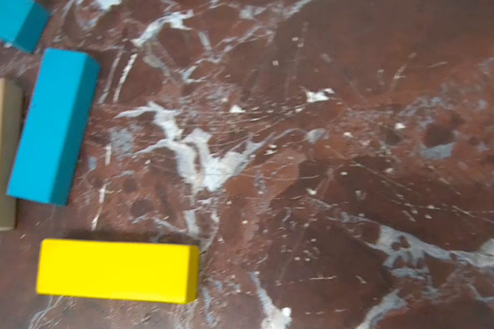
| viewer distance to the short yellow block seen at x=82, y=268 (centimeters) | 20.7 |
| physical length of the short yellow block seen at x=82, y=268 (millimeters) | 95 |
